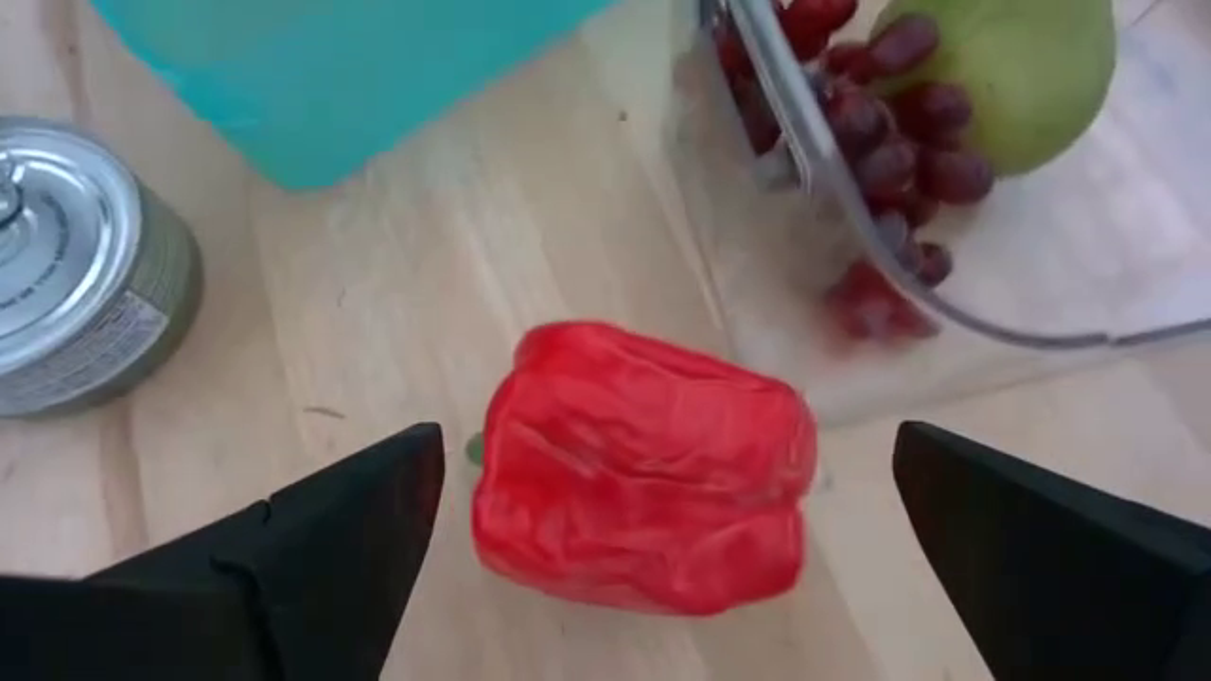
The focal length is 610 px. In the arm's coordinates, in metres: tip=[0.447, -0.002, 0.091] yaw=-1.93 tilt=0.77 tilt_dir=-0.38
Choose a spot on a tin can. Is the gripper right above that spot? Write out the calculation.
Tin can: at (78, 265)
Where the gripper would land: (659, 466)
Offset right in the image ≈ -0.157 m
Offset up in the image ≈ 0.060 m
Image right, in the arm's axes = (cos(yaw), sin(yaw)) = (cos(-1.93), sin(-1.93)) = (-0.352, -0.936)
Image up, in the arm's axes = (-sin(yaw), cos(yaw)) = (0.936, -0.352)
Move = offset right · image right + offset up · image up = -0.157 · (-0.352, -0.936) + 0.060 · (0.936, -0.352) = (0.111, 0.126) m
Target = tip + move = (0.447, -0.002) + (0.111, 0.126) = (0.558, 0.124) m
Distance to move = √(0.111² + 0.126²) = 0.168 m
Lined up (within 0.02 m)? 0.168 ≥ 0.02, so no
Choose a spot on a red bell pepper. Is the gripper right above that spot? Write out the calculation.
Red bell pepper: at (644, 496)
Where the gripper would land: (659, 466)
Offset right in the image ≈ -0.003 m
Offset up in the image ≈ -0.006 m
Image right, in the arm's axes = (cos(yaw), sin(yaw)) = (cos(-1.93), sin(-1.93)) = (-0.352, -0.936)
Image up, in the arm's axes = (-sin(yaw), cos(yaw)) = (0.936, -0.352)
Move = offset right · image right + offset up · image up = -0.003 · (-0.352, -0.936) + (-0.006) · (0.936, -0.352) = (-0.005, 0.005) m
Target = tip + move = (0.447, -0.002) + (-0.005, 0.005) = (0.442, 0.003) m
Distance to move = √((-0.005)² + 0.005²) = 0.007 m
Lined up (within 0.02 m)? 0.007 < 0.02, so yes
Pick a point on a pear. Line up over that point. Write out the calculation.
Pear: at (1032, 69)
Where the gripper would land: (659, 466)
Offset right in the image ≈ 0.114 m
Offset up in the image ≈ 0.118 m
Image right, in the arm's axes = (cos(yaw), sin(yaw)) = (cos(-1.93), sin(-1.93)) = (-0.352, -0.936)
Image up, in the arm's axes = (-sin(yaw), cos(yaw)) = (0.936, -0.352)
Move = offset right · image right + offset up · image up = 0.114 · (-0.352, -0.936) + 0.118 · (0.936, -0.352) = (0.070, -0.148) m
Target = tip + move = (0.447, -0.002) + (0.070, -0.148) = (0.517, -0.150) m
Distance to move = √(0.070² + (-0.148)²) = 0.164 m
Already lined up (within 0.02 m)? 0.164 ≥ 0.02, so no
